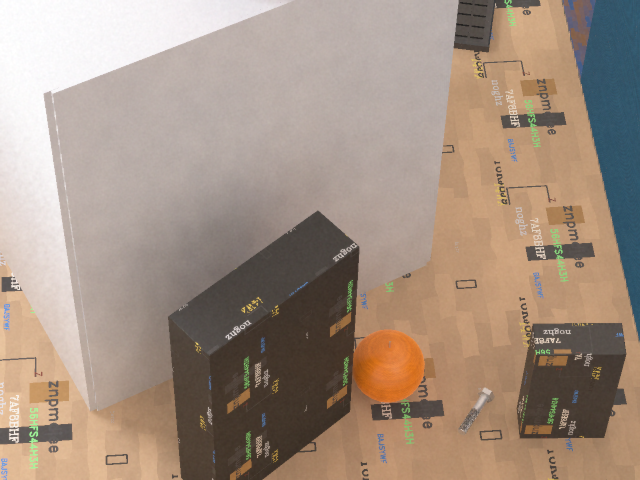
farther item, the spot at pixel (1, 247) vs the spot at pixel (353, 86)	The spot at pixel (1, 247)
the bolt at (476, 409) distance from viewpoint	2.03 metres
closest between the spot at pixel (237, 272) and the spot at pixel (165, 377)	The spot at pixel (237, 272)
